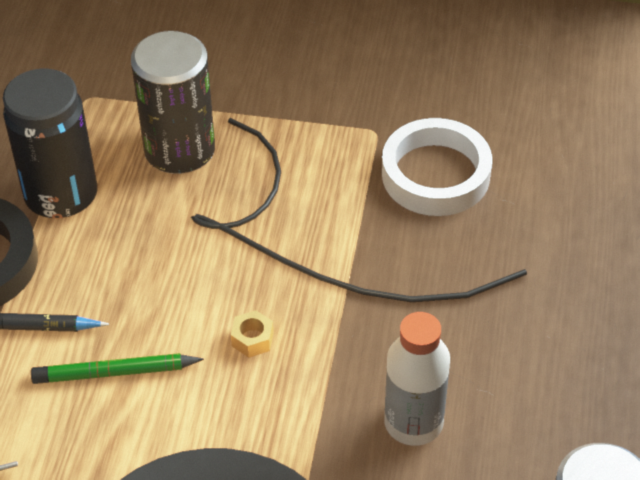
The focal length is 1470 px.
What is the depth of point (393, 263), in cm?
128.2
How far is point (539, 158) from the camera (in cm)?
136.1
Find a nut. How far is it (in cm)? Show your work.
Pixel: (250, 324)
Opposite edges: (247, 356), (257, 311)
Apparent size = sqrt((257 - 247)^2 + (356 - 311)^2) = 46 px
True size: about 3.9 cm
Depth = focal length * true size / apparent size = 1470 * 3.9 / 46 = 124.6 cm
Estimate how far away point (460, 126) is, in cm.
135.5
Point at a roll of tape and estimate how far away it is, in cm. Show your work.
Pixel: (435, 196)
Opposite edges: (382, 162), (490, 171)
Apparent size = sqrt((490 - 382)^2 + (171 - 162)^2) = 108 px
True size: about 9.7 cm
Depth = focal length * true size / apparent size = 1470 * 9.7 / 108 = 132.0 cm
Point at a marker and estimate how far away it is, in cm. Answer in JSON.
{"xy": [47, 322], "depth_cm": 122.6}
